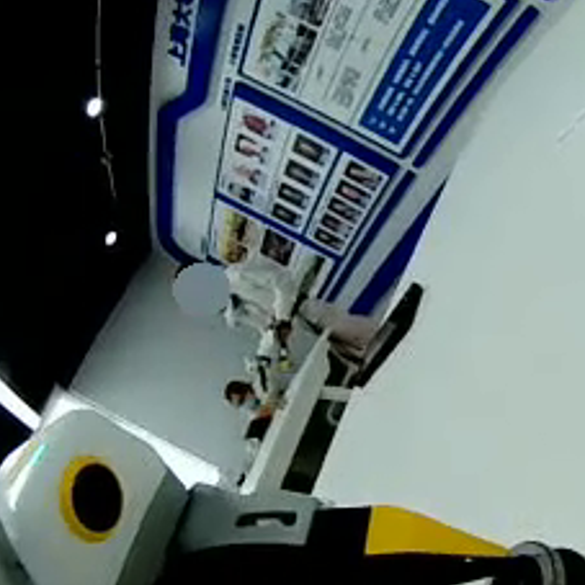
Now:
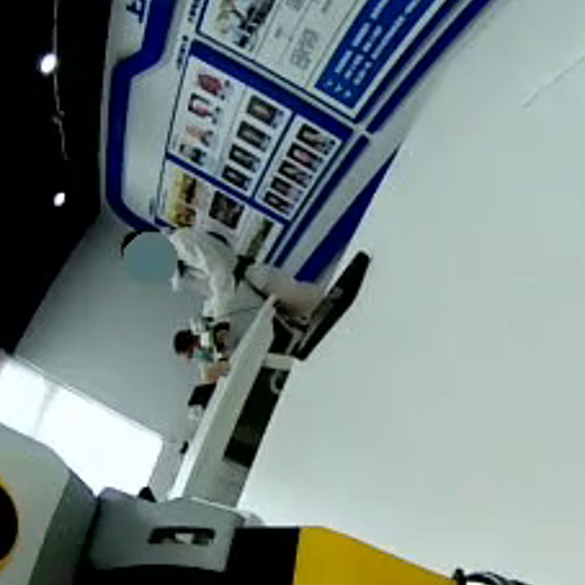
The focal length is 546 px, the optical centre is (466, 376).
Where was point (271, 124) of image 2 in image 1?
[318, 162]
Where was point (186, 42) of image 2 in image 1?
[230, 84]
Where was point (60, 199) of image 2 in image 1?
[111, 238]
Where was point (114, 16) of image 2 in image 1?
[156, 60]
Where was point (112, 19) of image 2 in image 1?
[154, 63]
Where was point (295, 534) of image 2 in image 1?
[367, 512]
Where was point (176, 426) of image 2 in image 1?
[233, 459]
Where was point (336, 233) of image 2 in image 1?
[388, 267]
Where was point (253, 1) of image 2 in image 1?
[293, 42]
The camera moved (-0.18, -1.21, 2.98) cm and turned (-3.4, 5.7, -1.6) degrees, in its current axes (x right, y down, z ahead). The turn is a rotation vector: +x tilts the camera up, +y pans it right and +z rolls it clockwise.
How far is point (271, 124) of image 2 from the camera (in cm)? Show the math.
Match in image 1: (318, 162)
Lens distortion: too large to triangulate
Depth by eye ≈ 266.7 cm
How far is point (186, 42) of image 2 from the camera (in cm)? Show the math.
Match in image 1: (230, 84)
Lens distortion: too large to triangulate
Depth by eye ≈ 218.7 cm
